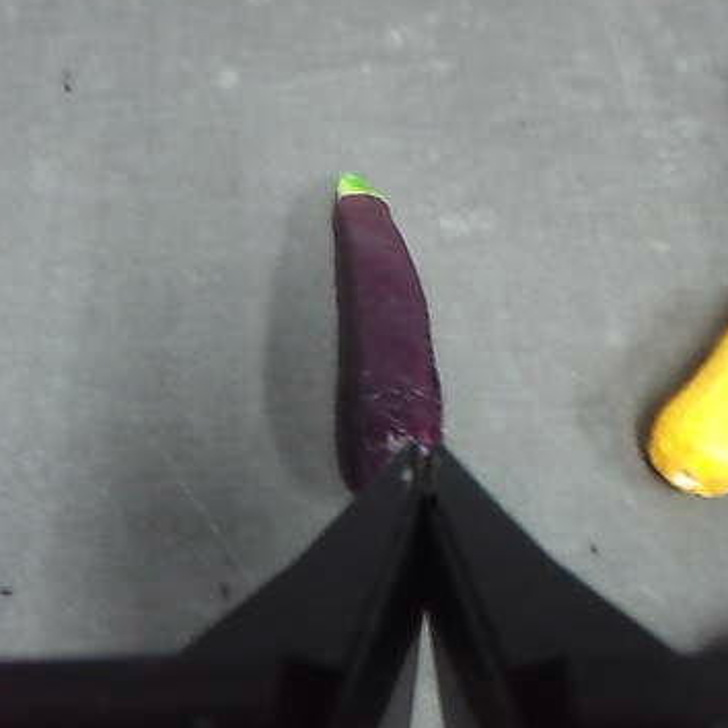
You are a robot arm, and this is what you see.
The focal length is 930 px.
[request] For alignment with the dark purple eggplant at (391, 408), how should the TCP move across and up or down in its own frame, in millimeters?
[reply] left 12 millimeters, down 95 millimeters
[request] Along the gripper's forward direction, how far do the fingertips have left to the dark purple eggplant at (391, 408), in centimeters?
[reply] roughly 20.0 centimeters
